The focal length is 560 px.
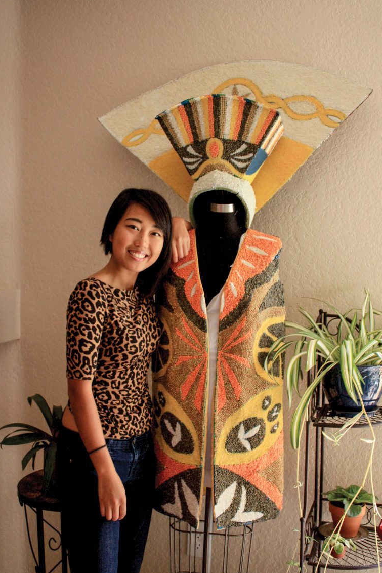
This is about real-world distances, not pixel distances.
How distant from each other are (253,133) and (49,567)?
1687 mm

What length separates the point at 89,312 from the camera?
1229mm

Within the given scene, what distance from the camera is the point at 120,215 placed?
4.50ft

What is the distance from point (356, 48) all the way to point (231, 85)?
1.30ft

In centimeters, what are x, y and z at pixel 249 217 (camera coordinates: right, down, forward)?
(15, -18, 143)

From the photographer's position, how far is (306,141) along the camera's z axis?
1667mm

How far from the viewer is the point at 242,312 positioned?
1.38 meters

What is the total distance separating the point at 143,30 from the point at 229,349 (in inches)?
46.1

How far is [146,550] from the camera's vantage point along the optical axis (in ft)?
6.39

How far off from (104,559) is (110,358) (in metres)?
0.46

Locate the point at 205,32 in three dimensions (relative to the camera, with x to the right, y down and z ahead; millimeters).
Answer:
(47, -833, 1835)

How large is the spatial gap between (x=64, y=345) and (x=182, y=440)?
750 mm

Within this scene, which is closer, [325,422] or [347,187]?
[325,422]

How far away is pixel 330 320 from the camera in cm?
166

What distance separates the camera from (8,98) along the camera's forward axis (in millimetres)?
1947

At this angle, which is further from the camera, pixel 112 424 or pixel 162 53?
pixel 162 53

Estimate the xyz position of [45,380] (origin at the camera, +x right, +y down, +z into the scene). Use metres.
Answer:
(-0.52, 0.34, 2.00)

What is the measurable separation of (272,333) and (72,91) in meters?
1.14

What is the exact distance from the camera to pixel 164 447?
55.8 inches

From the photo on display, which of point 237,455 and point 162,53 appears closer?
point 237,455

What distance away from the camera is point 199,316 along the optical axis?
139 centimetres
